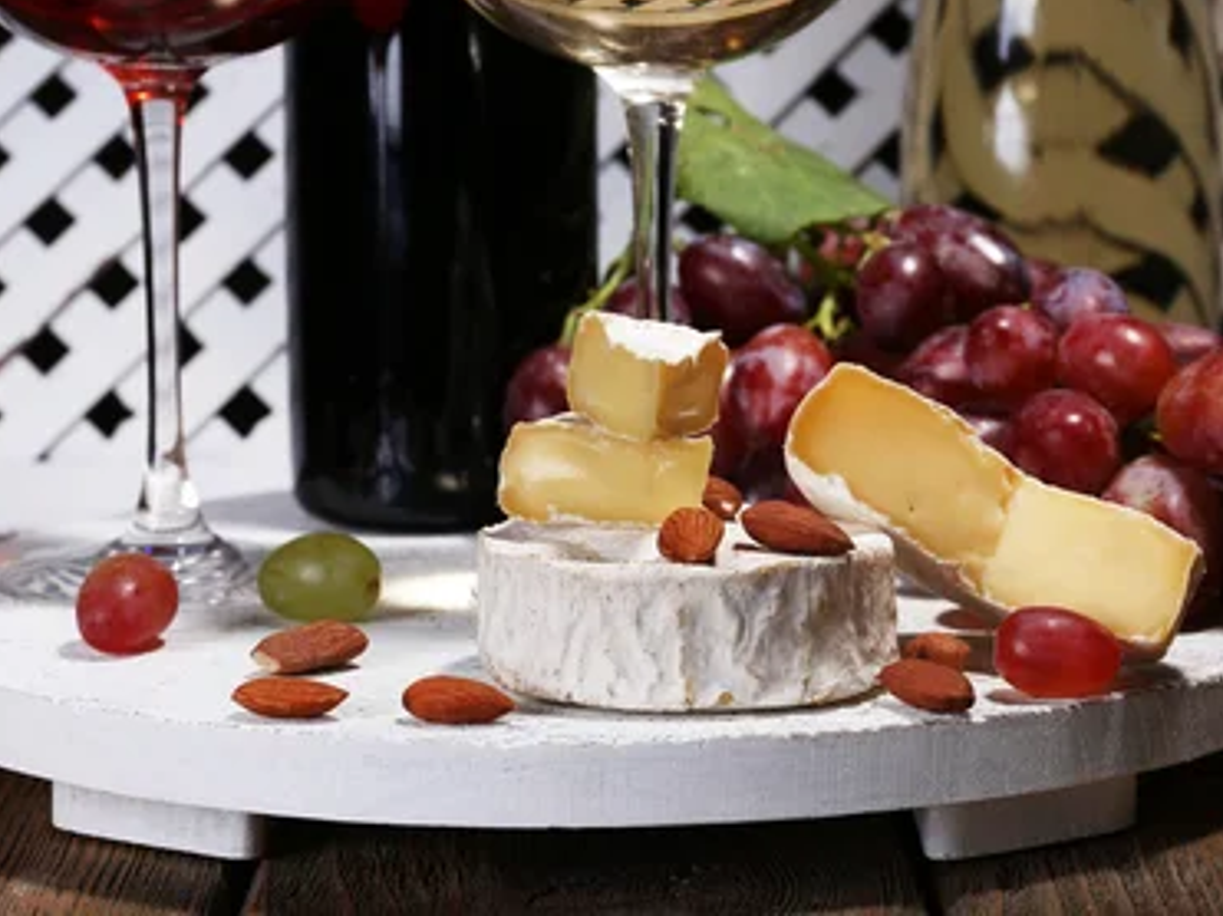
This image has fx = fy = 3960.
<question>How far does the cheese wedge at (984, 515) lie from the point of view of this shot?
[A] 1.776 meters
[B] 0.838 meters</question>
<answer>B</answer>
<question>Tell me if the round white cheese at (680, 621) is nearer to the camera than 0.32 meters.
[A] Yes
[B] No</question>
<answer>B</answer>
